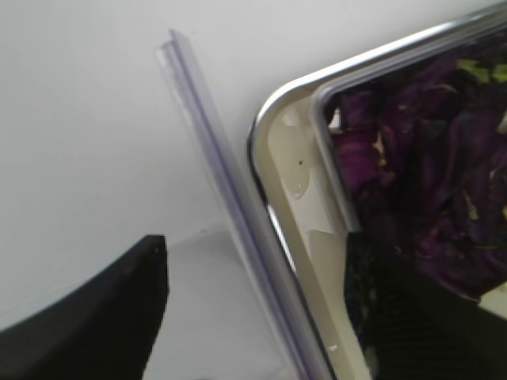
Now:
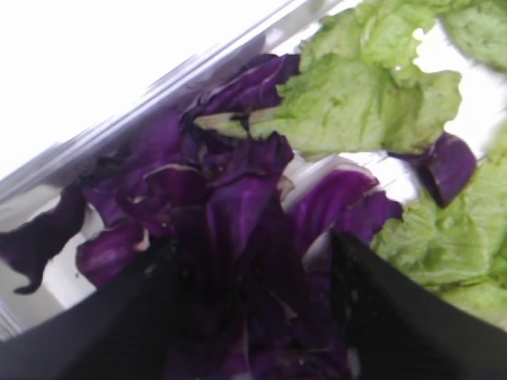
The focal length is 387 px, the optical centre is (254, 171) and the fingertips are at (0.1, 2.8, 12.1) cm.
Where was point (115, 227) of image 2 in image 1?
[357, 128]
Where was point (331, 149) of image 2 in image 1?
out of view
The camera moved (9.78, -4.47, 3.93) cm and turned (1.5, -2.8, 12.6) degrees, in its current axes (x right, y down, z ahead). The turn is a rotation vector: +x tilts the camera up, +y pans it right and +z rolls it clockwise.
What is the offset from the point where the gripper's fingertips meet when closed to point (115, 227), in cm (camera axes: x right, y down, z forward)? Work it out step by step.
Match in image 1: (357, 128)
Lens distortion: small
Corrected for the turn = (357, 128) rotated by (-1.5, 2.8, -12.6) degrees = (366, 114)
Shift in x = 366 - 115 = 251 px
Pixels from centre = 366 - 254 = 112 px
Depth = (focal length × move right - pixels from centre × move ahead) / shift = (387 × 9.78 - 112 × 3.93) / 251 = (3784.86 - 440.16) / 251 = 3344.7 / 251 = 13.3 cm
Right of the camera = (x - centre x) × depth / focal length = (115 - 254) × 13.3 / 387 = -4.8 cm
Down from the camera = (y - centre y) × depth / focal length = (227 - 171) × 13.3 / 387 = 1.9 cm
Offset = (right, down, depth) - fingertips = (-4.8, 1.9, 13.3) - (0.1, 2.8, 12.1) = (-4.9, -0.9, 1.2) cm
Is that point where the fingertips would close? maybe
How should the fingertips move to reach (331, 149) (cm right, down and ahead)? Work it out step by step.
Match in image 1: out of view, so can't triangulate
Depth ≈ 13.0 cm
Right of the camera = (x - centre x) × depth / focal length = (331 - 254) × 13.0 / 387 = 2.6 cm
Down from the camera = (y - centre y) × depth / focal length = (149 - 171) × 13.0 / 387 = -0.7 cm
Offset = (right, down, depth) - fingertips = (2.6, -0.7, 13.0) - (0.1, 2.8, 12.1) = (2.5, -3.5, 0.9) cm
Is that point where the fingertips would close? no
